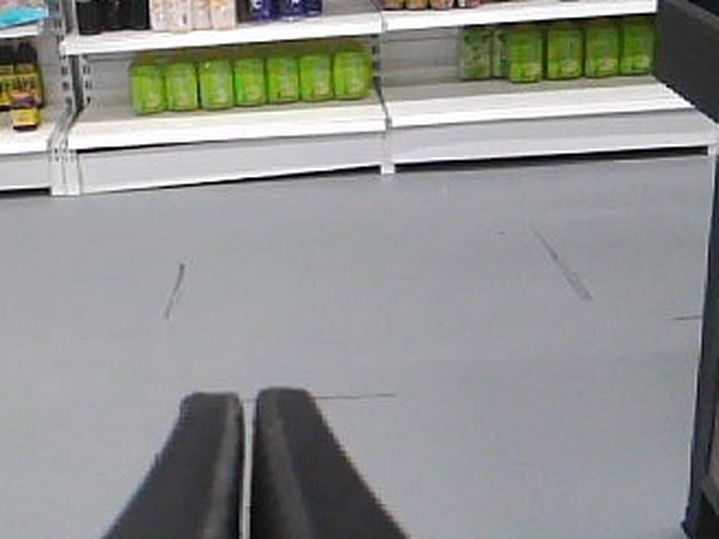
range to the surface at (450, 353) - 2.0 m
depth of the surface at (141, 101) - 3.0 m
lens-to-surface at (498, 244) distance - 2.5 m
the surface at (717, 290) camera depth - 1.4 m
the surface at (603, 502) camera distance - 1.6 m
